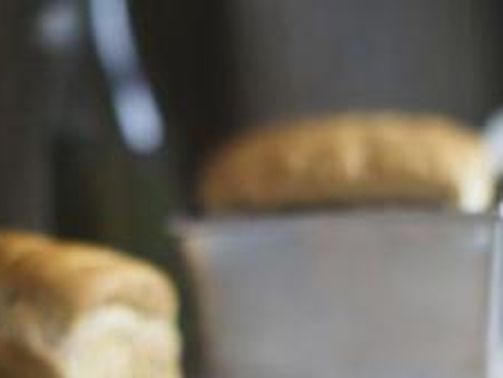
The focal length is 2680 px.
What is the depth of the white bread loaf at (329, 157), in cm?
170.8
